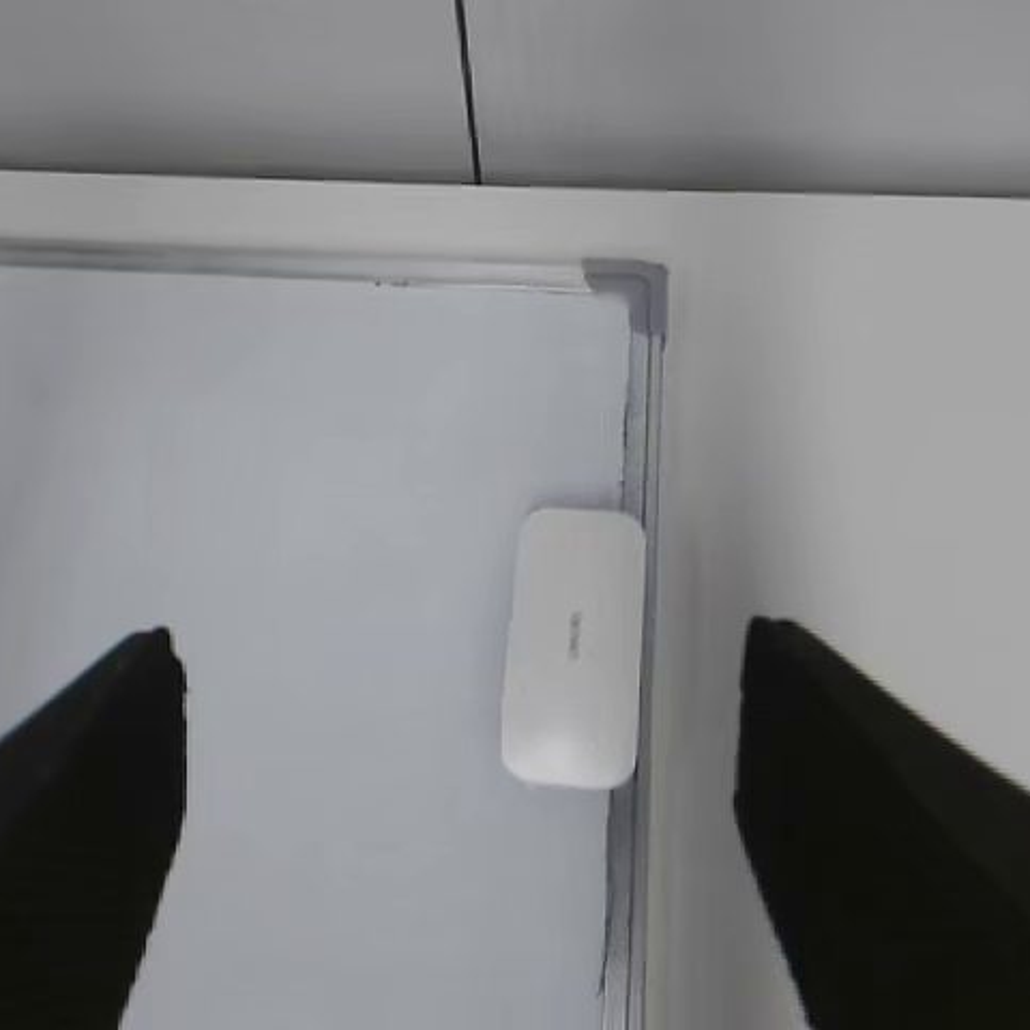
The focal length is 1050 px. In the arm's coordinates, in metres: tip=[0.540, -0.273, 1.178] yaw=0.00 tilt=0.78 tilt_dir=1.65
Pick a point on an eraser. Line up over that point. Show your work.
Eraser: at (574, 646)
Going straight down, the gripper lands at: (513, 820)
Error right in the image ≈ 0.032 m
Error up in the image ≈ 0.078 m
Image right, in the arm's axes = (cos(yaw), sin(yaw)) = (cos(0.00), sin(0.00)) = (1.000, 0.000)
Image up, in the arm's axes = (-sin(yaw), cos(yaw)) = (0.000, 1.000)
Move = error right × image right + error up × image up = 0.032 × (1.000, 0.000) + 0.078 × (0.000, 1.000) = (0.032, 0.078) m
New position = tip + move = (0.540, -0.273) + (0.032, 0.078) = (0.572, -0.195) m
Distance to move = √(0.032² + 0.078²) = 0.084 m
Already lined up (within 0.02 m)? 0.084 ≥ 0.02, so no
